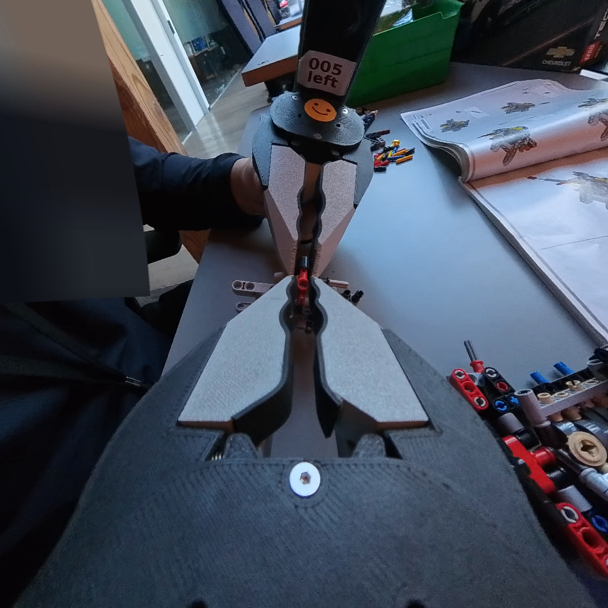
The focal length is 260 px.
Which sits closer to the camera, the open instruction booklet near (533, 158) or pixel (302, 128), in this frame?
pixel (302, 128)

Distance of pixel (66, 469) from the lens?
21 cm

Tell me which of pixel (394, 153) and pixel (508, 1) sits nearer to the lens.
pixel (394, 153)

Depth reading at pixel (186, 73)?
400 cm

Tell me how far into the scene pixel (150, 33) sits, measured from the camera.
326 cm

